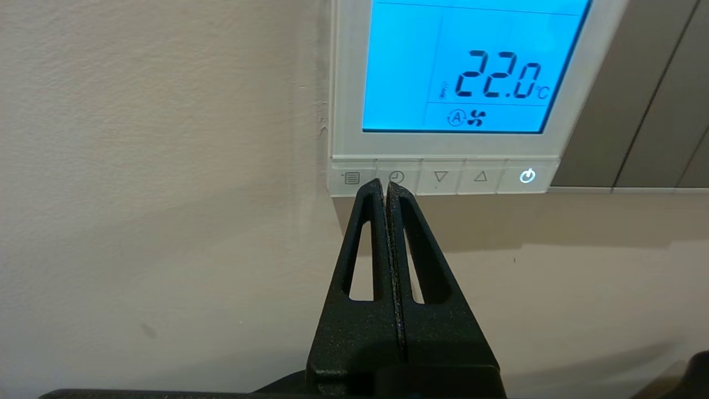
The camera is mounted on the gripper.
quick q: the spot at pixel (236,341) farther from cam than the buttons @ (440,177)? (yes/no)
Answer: yes
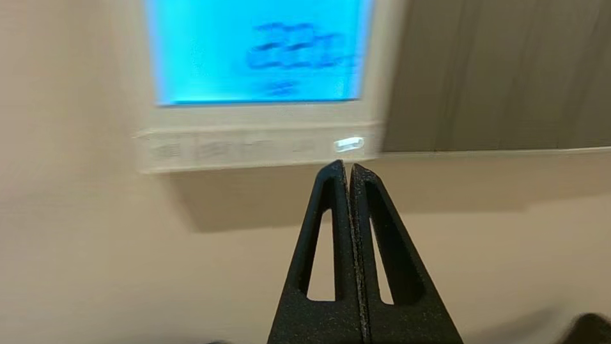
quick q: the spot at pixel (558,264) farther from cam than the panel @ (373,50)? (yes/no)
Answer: yes
